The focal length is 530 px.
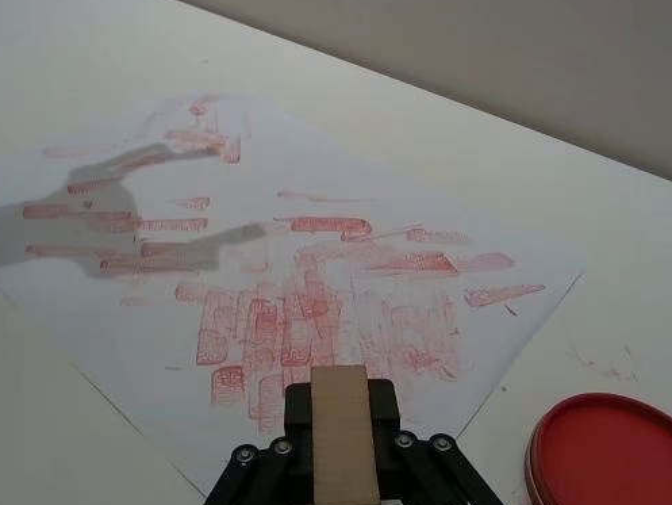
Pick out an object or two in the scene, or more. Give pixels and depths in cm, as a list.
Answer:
- stamp [341, 443]: 14.1 cm

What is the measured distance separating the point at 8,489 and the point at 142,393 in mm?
48

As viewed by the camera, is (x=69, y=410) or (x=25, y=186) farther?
(x=25, y=186)

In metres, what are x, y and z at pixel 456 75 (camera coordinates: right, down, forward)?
(0.092, -0.136, 0.411)

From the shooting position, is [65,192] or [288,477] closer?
[288,477]

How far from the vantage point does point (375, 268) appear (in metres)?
0.25

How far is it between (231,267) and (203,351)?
5.1cm

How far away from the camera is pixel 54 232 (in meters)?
0.26

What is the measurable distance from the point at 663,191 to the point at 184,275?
0.937 ft

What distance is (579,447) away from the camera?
0.18m

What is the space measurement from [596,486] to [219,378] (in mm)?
133

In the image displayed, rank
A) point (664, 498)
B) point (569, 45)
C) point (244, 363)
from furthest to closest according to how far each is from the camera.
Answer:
point (569, 45)
point (244, 363)
point (664, 498)

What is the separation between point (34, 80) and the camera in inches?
15.05

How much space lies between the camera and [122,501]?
158mm

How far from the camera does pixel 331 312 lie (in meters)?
0.23

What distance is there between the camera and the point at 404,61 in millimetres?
432

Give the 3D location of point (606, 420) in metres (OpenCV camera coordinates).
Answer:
(0.096, 0.059, 0.186)

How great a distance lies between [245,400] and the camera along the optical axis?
0.626 feet
